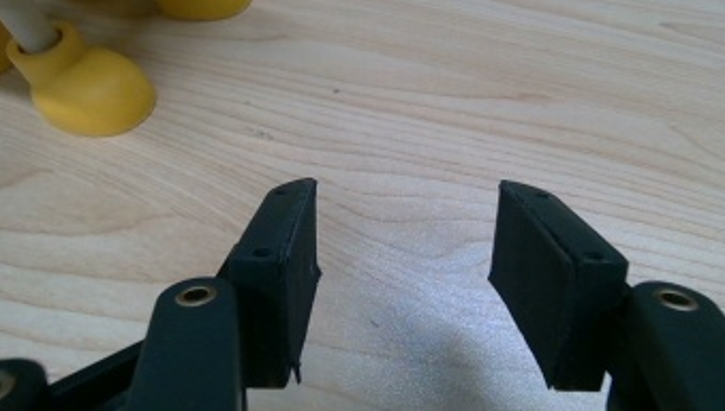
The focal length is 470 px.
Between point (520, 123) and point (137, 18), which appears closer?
point (520, 123)

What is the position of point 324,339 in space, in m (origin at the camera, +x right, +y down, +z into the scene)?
(-0.011, 0.038, 0.133)

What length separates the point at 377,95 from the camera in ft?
0.595

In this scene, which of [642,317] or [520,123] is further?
[520,123]

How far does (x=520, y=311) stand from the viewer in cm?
8.8

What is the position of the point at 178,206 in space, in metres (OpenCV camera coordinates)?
(-0.062, 0.000, 0.159)

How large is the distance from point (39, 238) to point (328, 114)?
107mm

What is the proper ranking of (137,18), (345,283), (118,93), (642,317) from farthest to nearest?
(137,18) → (118,93) → (345,283) → (642,317)

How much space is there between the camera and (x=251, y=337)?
75mm

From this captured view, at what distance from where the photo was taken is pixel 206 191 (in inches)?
6.34

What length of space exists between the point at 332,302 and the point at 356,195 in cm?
3.8

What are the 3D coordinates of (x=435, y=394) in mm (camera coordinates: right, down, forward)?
(19, 50, 124)

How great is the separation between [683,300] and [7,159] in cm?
21.1

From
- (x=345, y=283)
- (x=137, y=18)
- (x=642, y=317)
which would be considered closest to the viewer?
(x=642, y=317)

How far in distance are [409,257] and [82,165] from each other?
12.3 centimetres

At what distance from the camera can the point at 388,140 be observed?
16.9cm

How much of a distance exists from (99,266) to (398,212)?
0.097 m

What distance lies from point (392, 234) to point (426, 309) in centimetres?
2.6

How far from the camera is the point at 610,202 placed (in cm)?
15.2

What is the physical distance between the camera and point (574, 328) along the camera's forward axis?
0.236 ft

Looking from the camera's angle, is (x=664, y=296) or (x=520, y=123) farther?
(x=520, y=123)

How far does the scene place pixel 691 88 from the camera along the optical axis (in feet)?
0.579

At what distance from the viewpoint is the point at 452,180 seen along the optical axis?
0.521 feet
